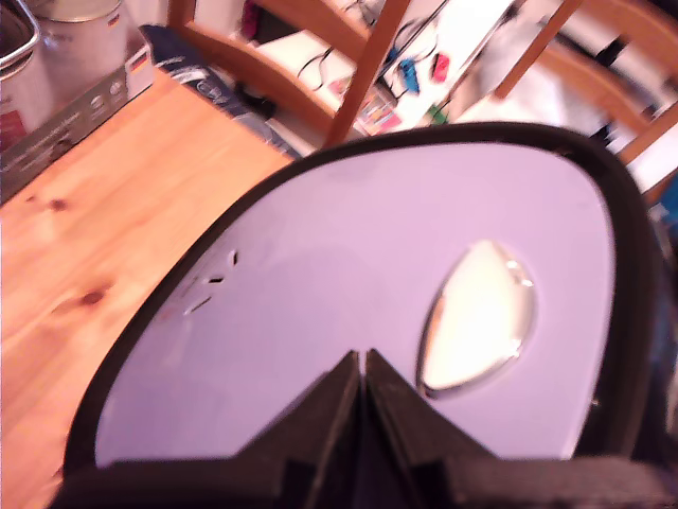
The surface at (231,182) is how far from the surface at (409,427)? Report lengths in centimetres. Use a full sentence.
The vector from the surface at (409,427) to the surface at (231,182) has a length of 48.0cm.
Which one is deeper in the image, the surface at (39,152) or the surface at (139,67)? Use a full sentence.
Between the surface at (139,67) and the surface at (39,152), the more distant from the lens is the surface at (139,67).
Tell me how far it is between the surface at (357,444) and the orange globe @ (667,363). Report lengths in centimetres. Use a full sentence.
I can't spot any orange globe.
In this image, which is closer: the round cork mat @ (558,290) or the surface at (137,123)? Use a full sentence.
I'd need a view that shows the round cork mat, and this one doesn't.
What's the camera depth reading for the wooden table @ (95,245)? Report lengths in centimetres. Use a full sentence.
The wooden table @ (95,245) lies at roughly 45.3cm from the camera.
